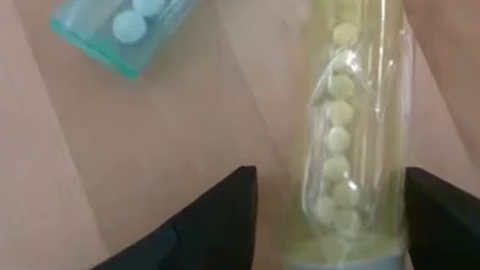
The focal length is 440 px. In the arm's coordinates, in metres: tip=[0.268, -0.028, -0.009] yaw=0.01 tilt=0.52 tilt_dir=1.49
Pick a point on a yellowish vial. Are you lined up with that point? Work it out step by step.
Yellowish vial: at (343, 134)
Spot straight below the gripper: (335, 193)
Gap right in the picture: about 0.001 m
Gap up in the picture: about 0.014 m
Picture right, in the arm's axes = (cos(yaw), sin(yaw)) = (cos(0.01), sin(0.01)) = (1.000, 0.010)
Picture up, in the arm's axes = (-sin(yaw), cos(yaw)) = (-0.010, 1.000)
Move = gap right * picture right + gap up * picture up = 0.001 * (1.000, 0.010) + 0.014 * (-0.010, 1.000) = (0.001, 0.014) m
Target = tip + move = (0.268, -0.028) + (0.001, 0.014) = (0.269, -0.014) m
Distance to move = sqrt(0.001^2 + 0.014^2) = 0.014 m
Lined up (within 0.02 m)? 0.014 < 0.02, so yes
